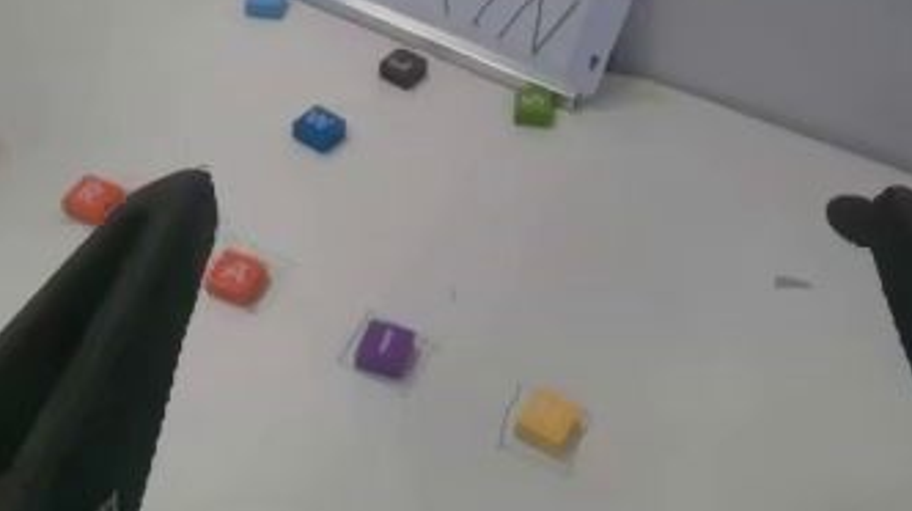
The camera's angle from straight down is 42°.
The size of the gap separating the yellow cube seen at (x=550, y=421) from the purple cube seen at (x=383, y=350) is 7.5 centimeters.
